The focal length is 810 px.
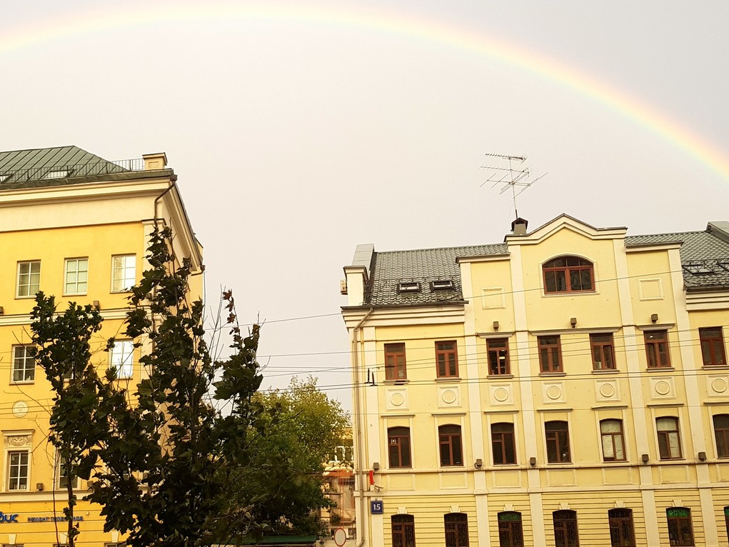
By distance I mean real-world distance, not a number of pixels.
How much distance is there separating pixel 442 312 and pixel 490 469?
7.03m

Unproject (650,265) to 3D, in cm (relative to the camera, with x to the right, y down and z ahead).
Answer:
(1235, -31, 3640)

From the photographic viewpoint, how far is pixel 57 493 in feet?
104

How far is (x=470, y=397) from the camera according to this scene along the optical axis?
35.0m

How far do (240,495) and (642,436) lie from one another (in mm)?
28757

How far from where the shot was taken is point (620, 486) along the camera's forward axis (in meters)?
33.9

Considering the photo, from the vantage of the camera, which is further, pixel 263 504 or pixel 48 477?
pixel 48 477

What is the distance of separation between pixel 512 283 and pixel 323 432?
29.0 m

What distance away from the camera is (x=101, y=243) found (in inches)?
1398

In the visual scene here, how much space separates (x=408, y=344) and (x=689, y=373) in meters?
11.7

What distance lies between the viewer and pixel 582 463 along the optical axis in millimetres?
34199

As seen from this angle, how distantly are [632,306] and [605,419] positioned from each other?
506 cm

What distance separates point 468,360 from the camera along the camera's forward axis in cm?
3545

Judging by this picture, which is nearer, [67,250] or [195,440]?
[195,440]

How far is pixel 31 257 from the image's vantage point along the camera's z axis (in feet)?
117

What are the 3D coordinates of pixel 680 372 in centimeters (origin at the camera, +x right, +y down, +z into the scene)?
(1323, 421, 3516)

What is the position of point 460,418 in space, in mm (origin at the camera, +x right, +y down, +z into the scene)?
(4065, 6211, 34790)

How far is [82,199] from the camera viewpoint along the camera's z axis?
118ft

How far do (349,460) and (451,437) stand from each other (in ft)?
82.0

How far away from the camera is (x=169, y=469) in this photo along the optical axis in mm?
8512
